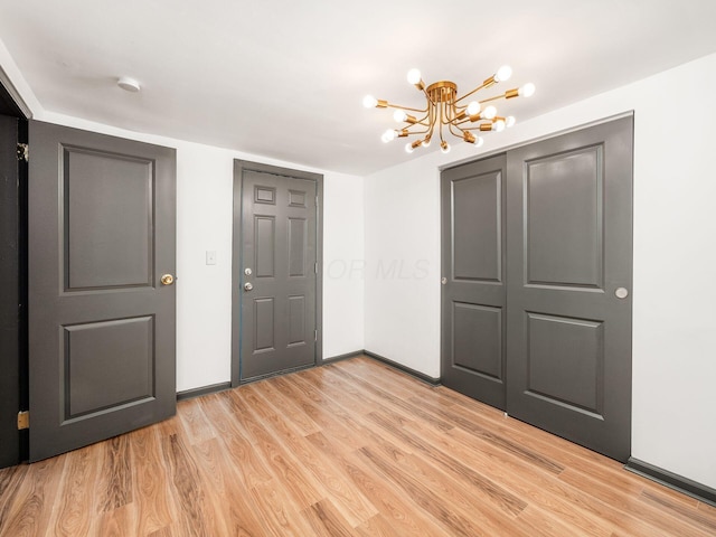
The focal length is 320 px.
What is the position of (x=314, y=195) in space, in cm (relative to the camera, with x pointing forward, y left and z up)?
(356, 49, 83)

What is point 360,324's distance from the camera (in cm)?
404

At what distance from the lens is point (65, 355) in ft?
6.57

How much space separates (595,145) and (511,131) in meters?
0.60

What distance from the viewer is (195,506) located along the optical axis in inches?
62.6

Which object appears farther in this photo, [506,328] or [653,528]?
[506,328]

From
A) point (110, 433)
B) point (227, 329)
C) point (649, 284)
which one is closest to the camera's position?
point (649, 284)

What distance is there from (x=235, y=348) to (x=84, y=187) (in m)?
1.75

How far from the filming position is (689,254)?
1.68 metres

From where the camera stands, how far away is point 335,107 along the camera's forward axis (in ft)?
7.16

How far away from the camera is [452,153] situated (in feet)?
9.39

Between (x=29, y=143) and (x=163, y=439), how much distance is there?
6.67ft

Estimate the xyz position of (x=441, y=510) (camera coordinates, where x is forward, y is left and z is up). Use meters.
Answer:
(1.57, -0.41, -1.20)

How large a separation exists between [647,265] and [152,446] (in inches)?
129

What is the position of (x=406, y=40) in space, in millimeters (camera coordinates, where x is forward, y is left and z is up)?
(1505, -232, 1084)

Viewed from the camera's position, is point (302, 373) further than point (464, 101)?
Yes

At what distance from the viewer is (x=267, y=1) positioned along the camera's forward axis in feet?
4.21

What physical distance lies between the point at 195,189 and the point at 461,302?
104 inches

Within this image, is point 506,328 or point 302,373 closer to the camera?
point 506,328

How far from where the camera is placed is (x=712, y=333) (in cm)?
162

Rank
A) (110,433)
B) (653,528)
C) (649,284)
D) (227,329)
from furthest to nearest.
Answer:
1. (227,329)
2. (110,433)
3. (649,284)
4. (653,528)

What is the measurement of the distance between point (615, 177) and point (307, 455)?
2585 mm

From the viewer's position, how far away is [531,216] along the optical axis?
235 cm
